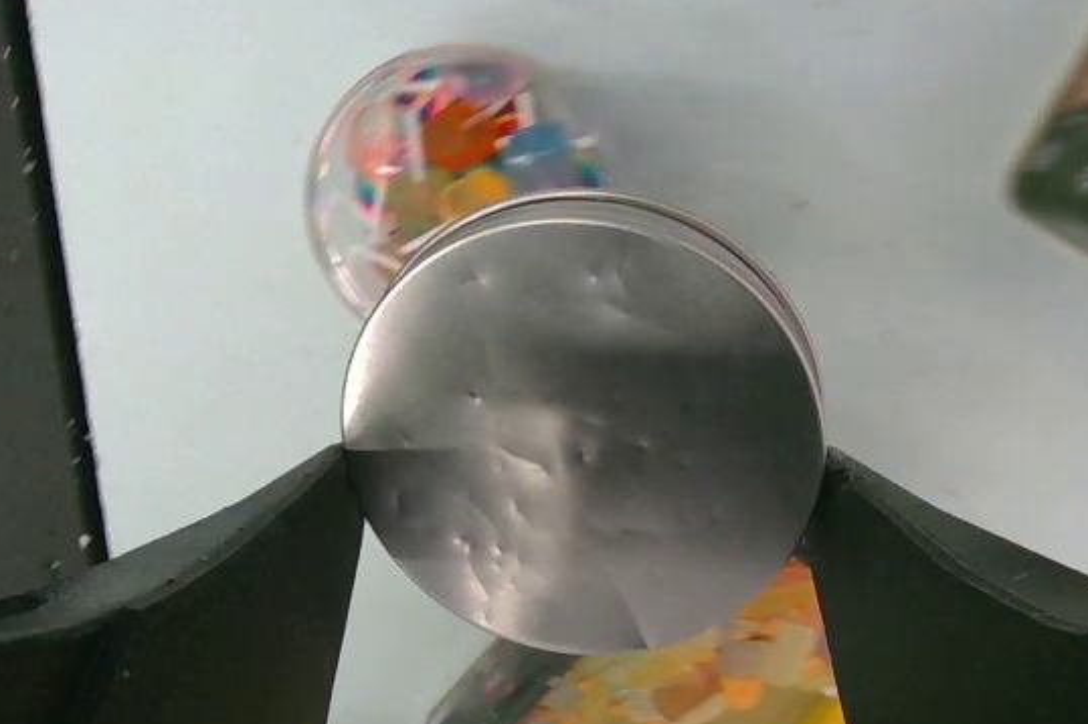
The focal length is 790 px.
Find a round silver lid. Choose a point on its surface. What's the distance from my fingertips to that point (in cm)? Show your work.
Where the fingertips would meet: pixel (578, 451), depth ≈ 14.9 cm
Round silver lid: pixel (585, 437), depth ≈ 13.2 cm
Ahead = object depth - fingertip depth = 13.2 - 14.9 = -1.7 cm
Right of the fingertips ≈ 0.1 cm
Down from the fingertips ≈ -0.4 cm
Straight-line distance = √(ahead² + right² + down²) = √((-1.7)² + 0.1² + (-0.4)²) = 1.7 cm
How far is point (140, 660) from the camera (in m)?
0.074
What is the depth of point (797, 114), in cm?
26.5
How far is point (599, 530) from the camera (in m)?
0.137
